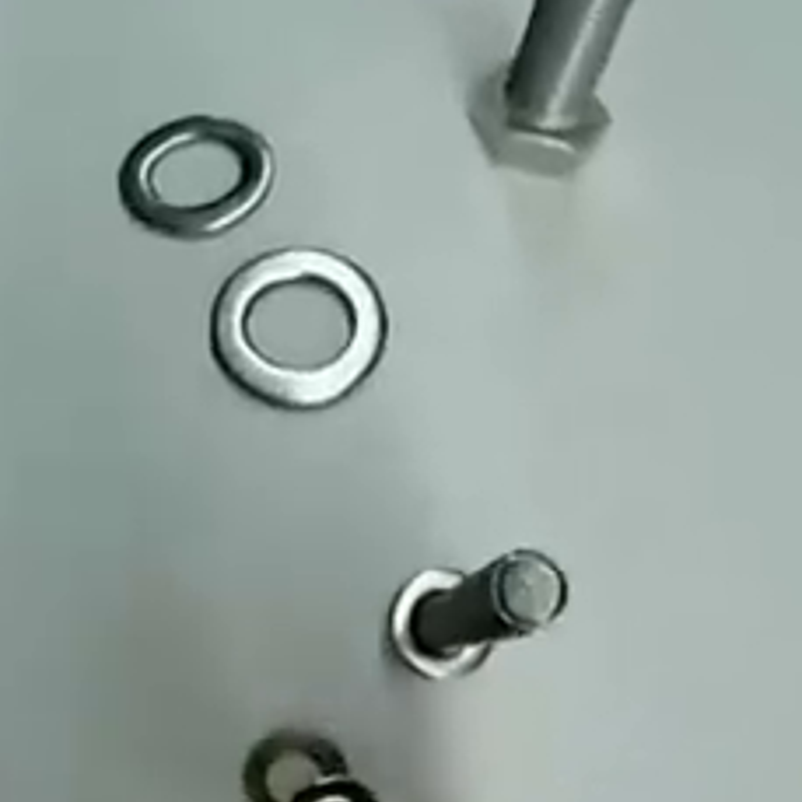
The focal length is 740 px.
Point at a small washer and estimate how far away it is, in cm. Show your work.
Position in the image: (295, 390)
Edges: (211, 329), (386, 329)
Size in pixels = 386 - 211 = 175 px
Actual size ~ 3.6 cm
Distance from the camera = focal length * actual size / size in pixels = 740 * 3.6 / 175 = 15.2 cm
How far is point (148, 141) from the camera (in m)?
0.162
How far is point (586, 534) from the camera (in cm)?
14.1
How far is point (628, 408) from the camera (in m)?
0.147
